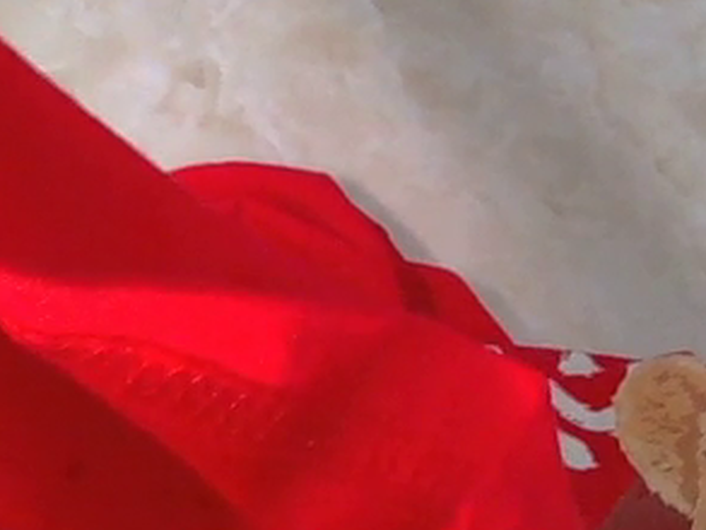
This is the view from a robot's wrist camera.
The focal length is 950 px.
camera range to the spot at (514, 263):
333 millimeters
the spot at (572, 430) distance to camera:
250 millimeters
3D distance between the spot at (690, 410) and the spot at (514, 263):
93 millimeters
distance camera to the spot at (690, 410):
256 millimeters
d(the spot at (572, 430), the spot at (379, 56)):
179 millimeters
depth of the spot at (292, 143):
353 millimeters
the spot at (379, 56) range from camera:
369 millimeters
